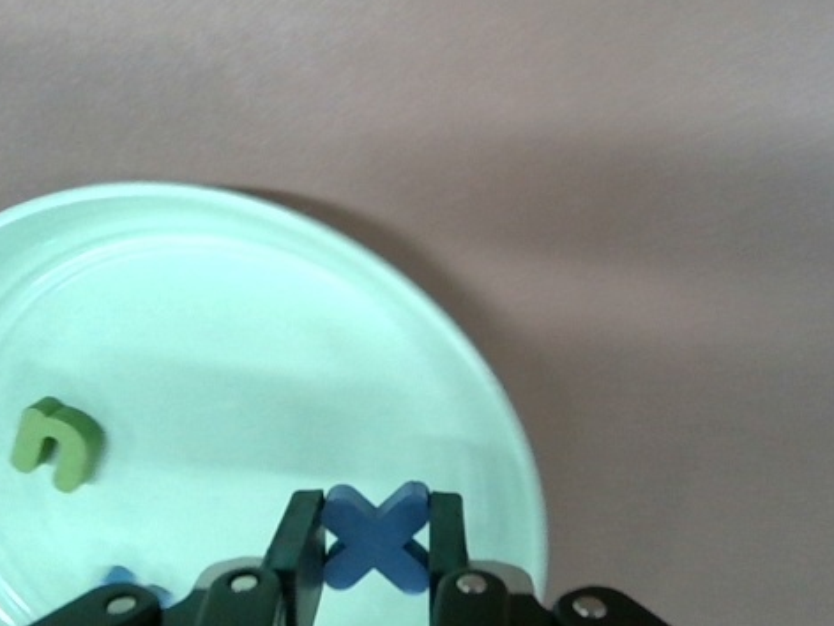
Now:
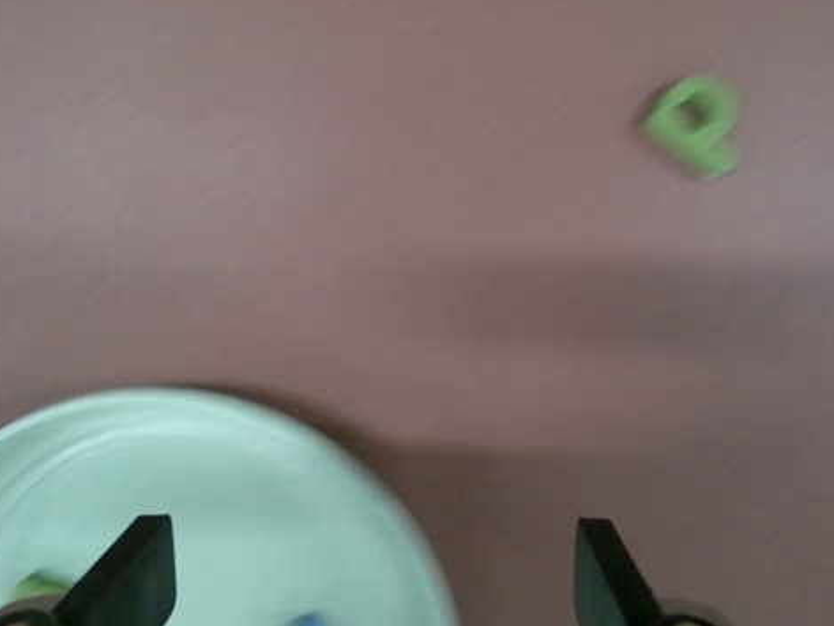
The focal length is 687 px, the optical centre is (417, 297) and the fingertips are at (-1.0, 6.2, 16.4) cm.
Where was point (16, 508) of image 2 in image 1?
[22, 322]
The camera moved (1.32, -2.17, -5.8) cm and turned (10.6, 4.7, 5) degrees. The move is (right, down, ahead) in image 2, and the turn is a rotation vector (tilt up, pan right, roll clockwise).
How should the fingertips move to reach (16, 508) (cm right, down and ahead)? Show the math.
Same point in image 1: (22, 322)
Lens distortion: small
Corrected for the turn = (22, 322) rotated by (-10.6, -4.7, -5) degrees = (-61, 497)
Shift in x = -61 − 16 = -77 px
Pixels from centre = -61 − 417 = -478 px
Depth = (focal length × move right − pixels from centre × move ahead) / shift = (687 × 1.32 − (-478) × (-5.8)) / (-77) = (906.84 − 2772.4) / (-77) = -1865.56 / (-77) = 24.2 cm
Right of the camera ≈ -14.3 cm
Down from the camera ≈ 7.5 cm
Offset = (right, down, depth) − fingertips = (-14.3, 7.5, 24.2) − (-1.0, 6.2, 16.4) = (-13.3, 1.3, 7.8) cm
Is that point where the fingertips would close? no
